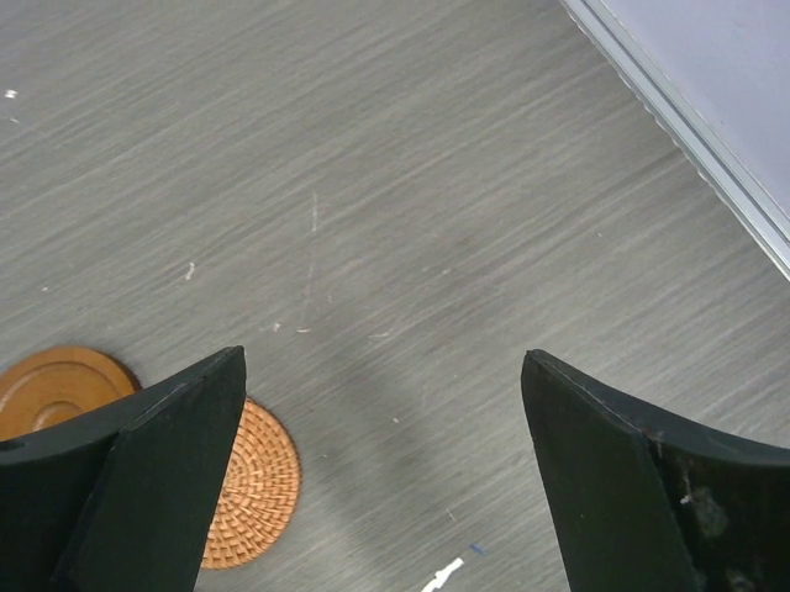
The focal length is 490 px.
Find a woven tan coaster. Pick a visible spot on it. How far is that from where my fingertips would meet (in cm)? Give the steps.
Where the fingertips would meet: pixel (381, 359), depth ≈ 14.9 cm
Woven tan coaster: pixel (259, 496), depth ≈ 28.4 cm
Forward = object depth − fingertip depth = 28.4 − 14.9 = 13.5 cm
Right of the fingertips ≈ -7.3 cm
Down from the fingertips ≈ 9.7 cm
Distance = √(forward² + right² + down²) = √(13.5² + (-7.3)² + 9.7²) = 18.2 cm
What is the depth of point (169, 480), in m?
0.100
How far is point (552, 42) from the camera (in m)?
0.350
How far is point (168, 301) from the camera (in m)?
0.320
